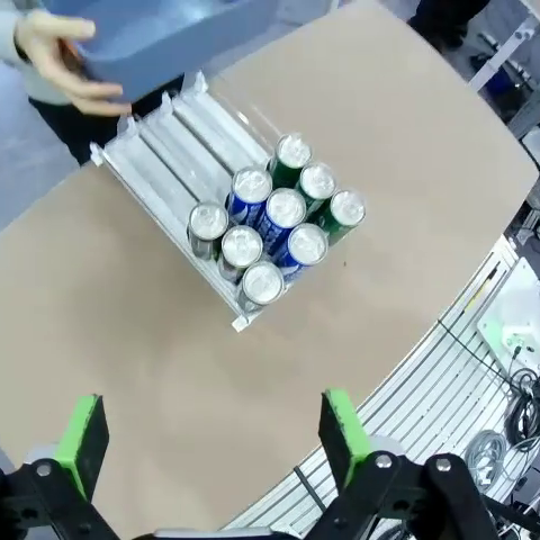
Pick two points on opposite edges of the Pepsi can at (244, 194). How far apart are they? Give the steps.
Real span ≈ 4.6 cm
Edges: (231, 191), (266, 200)
Span in the image = √((266 - 231)² + (200 - 191)²) = 36 px
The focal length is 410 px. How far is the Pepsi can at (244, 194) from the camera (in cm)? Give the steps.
Distance from the camera = focal length · real span / span in the image = 410 · 4.6 / 36 = 52.4 cm
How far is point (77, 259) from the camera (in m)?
0.621
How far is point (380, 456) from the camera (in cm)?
10.1
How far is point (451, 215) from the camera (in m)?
0.672
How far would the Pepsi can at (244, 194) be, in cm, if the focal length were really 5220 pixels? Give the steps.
Distance from the camera = focal length · real span / span in the image = 5220 · 4.6 / 36 = 667.0 cm
